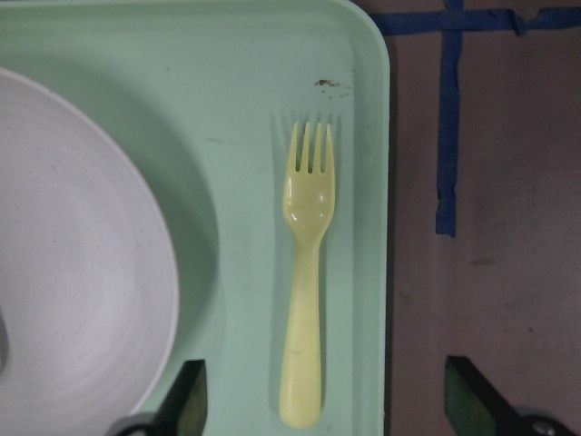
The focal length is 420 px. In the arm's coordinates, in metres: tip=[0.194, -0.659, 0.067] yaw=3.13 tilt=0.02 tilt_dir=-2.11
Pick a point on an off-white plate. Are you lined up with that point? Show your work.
Off-white plate: pixel (89, 276)
Spot straight below the gripper: (315, 324)
Gap right in the picture ≈ -0.113 m
Gap up in the picture ≈ 0.027 m
Picture right, in the arm's axes = (cos(yaw), sin(yaw)) = (cos(3.13), sin(3.13)) = (-1.000, 0.012)
Picture up, in the arm's axes = (-sin(yaw), cos(yaw)) = (-0.012, -1.000)
Move = gap right · picture right + gap up · picture up = -0.113 · (-1.000, 0.012) + 0.027 · (-0.012, -1.000) = (0.113, -0.028) m
New position = tip + move = (0.194, -0.659) + (0.113, -0.028) = (0.307, -0.687) m
Distance to move = √(0.113² + (-0.028)²) = 0.116 m
Lined up (within 0.02 m)? 0.116 ≥ 0.02, so no
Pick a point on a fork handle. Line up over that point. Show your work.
Fork handle: pixel (300, 404)
Spot straight below the gripper: (315, 324)
Gap right in the picture ≈ -0.008 m
Gap up in the picture ≈ -0.045 m
Picture right, in the arm's axes = (cos(yaw), sin(yaw)) = (cos(3.13), sin(3.13)) = (-1.000, 0.012)
Picture up, in the arm's axes = (-sin(yaw), cos(yaw)) = (-0.012, -1.000)
Move = gap right · picture right + gap up · picture up = -0.008 · (-1.000, 0.012) + (-0.045) · (-0.012, -1.000) = (0.009, 0.045) m
New position = tip + move = (0.194, -0.659) + (0.009, 0.045) = (0.203, -0.614) m
Distance to move = √(0.009² + 0.045²) = 0.046 m
Lined up to begin with (within 0.02 m)? 0.046 ≥ 0.02, so no
